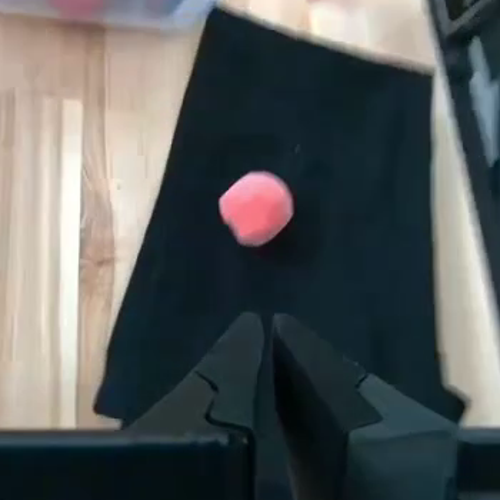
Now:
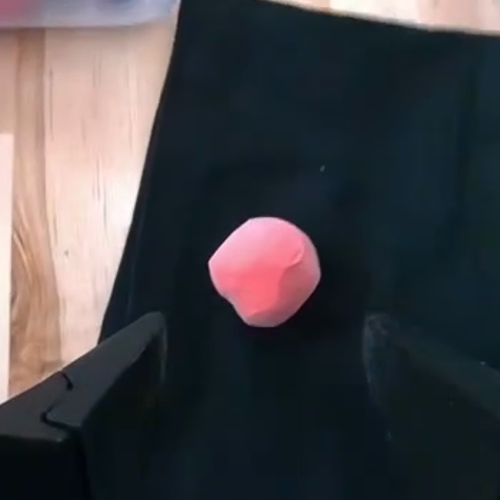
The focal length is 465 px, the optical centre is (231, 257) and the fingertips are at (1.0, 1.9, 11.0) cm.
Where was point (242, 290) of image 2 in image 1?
[240, 220]
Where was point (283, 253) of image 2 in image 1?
[270, 198]
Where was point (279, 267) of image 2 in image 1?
[266, 207]
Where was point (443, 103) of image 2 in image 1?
[381, 115]
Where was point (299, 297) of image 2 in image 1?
[276, 228]
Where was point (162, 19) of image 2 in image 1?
[189, 30]
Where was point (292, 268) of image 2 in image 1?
[275, 208]
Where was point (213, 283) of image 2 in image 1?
[221, 213]
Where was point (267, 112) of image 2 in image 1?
[262, 105]
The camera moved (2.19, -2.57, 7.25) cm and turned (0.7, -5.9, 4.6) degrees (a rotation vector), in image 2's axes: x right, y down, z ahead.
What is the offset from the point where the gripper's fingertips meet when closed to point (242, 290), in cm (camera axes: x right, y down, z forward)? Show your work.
In image 1: (240, 220)
Lens distortion: small
Corrected for the turn = (240, 220) rotated by (-0.7, 5.9, -4.6) degrees = (285, 223)
Shift in y = 223 - 290 = -67 px
Pixels from centre = 223 - 257 = -34 px
Depth = (focal length * move down - pixels from centre * move ahead) / shift = (465 * (-2.57) - (-34) * 7.25) / (-67) = (-1195.05 - (-246.5)) / (-67) = -948.55 / (-67) = 14.2 cm
Right of the camera = (x - centre x) * depth / focal length = (242 - 231) * 14.2 / 465 = 0.3 cm
Down from the camera = (y - centre y) * depth / focal length = (290 - 257) * 14.2 / 465 = 1.0 cm
Offset = (right, down, depth) - fingertips = (0.3, 1.0, 14.2) - (1.0, 1.9, 11.0) = (-0.7, -0.9, 3.2) cm
If I closed now, would that point be between the fingertips? no
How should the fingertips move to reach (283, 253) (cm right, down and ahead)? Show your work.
In image 1: (270, 198)
Lens distortion: small
Corrected for the turn = (270, 198) rotated by (-0.7, 5.9, -4.6) degrees = (314, 198)
Shift in y = 198 - 253 = -55 px
Pixels from centre = 198 - 257 = -59 px
Depth = (focal length * move down - pixels from centre * move ahead) / shift = (465 * (-2.57) - (-59) * 7.25) / (-55) = (-1195.05 - (-427.75)) / (-55) = -767.3 / (-55) = 14.0 cm
Right of the camera = (x - centre x) * depth / focal length = (283 - 231) * 14.0 / 465 = 1.6 cm
Down from the camera = (y - centre y) * depth / focal length = (253 - 257) * 14.0 / 465 = -0.1 cm
Offset = (right, down, depth) - fingertips = (1.6, -0.1, 14.0) - (1.0, 1.9, 11.0) = (0.6, -2.0, 3.0) cm
If I closed now, would that point be between the fingertips? no
